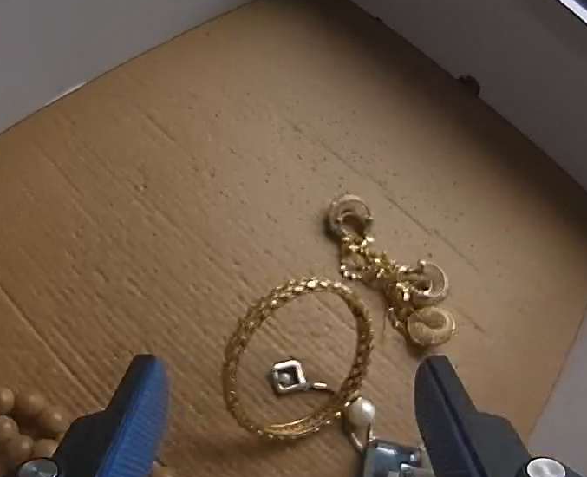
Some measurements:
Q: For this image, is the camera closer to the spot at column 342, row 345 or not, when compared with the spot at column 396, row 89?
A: yes
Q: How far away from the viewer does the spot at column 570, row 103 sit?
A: Somewhere near 31.9 cm.
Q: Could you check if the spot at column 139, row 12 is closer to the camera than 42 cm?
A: yes
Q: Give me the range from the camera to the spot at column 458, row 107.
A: Somewhere near 34.8 cm.
